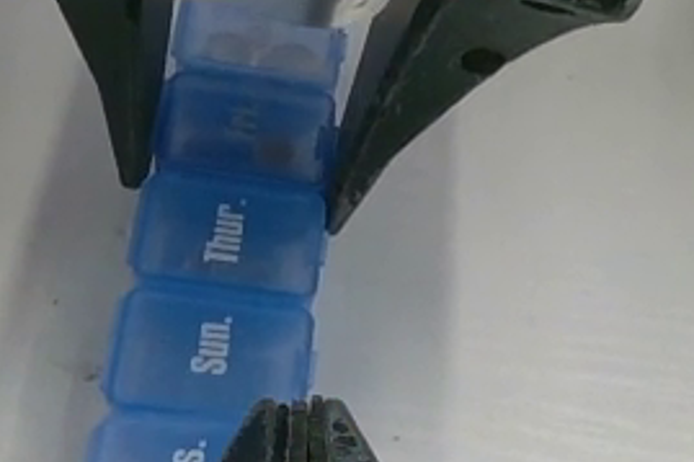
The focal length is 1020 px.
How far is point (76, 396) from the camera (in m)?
0.213
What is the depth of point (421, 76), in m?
0.175
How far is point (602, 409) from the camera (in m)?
0.225
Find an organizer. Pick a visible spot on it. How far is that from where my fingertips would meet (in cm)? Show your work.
Where the fingertips would meet: at (306, 424), depth ≈ 14.9 cm
Organizer: at (215, 329), depth ≈ 19.9 cm
Ahead = object depth - fingertip depth = 19.9 - 14.9 = 5.0 cm
Right of the fingertips ≈ -1.8 cm
Down from the fingertips ≈ -1.3 cm
Total distance = √(ahead² + right² + down²) = √(5.0² + (-1.8)² + (-1.3)²) = 5.5 cm
